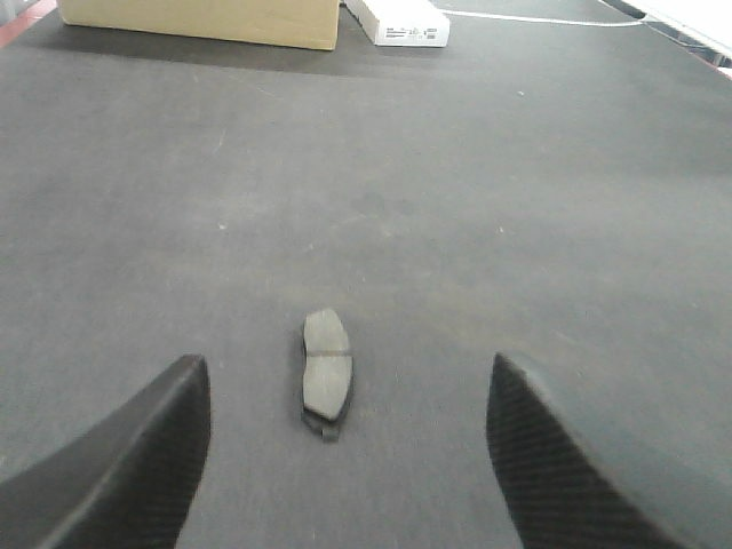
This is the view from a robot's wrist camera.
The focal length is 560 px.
Operator: Depth reading at the spot at pixel x=423, y=246? Measure in mm. No need to be exact. Don't use digits.
Robot: Five hundred thirty-four millimetres.
Operator: Which of the spot at pixel x=358, y=94 or the spot at pixel x=388, y=334 is the shorter distance from the camera?
Robot: The spot at pixel x=388, y=334.
Operator: Okay, the spot at pixel x=396, y=452 versus the spot at pixel x=174, y=366: which one's closer to the camera?
Robot: The spot at pixel x=174, y=366.
Operator: Estimate the camera's range to the spot at pixel x=511, y=136. Measure in mm. No need to be exact. Don't use digits.
Robot: Seven hundred fifty-seven millimetres.
Operator: In this picture, how far from the camera is the spot at pixel x=471, y=145? Measure in mm. No need to be exact. Don't use digits.
Robot: Seven hundred twenty-four millimetres.
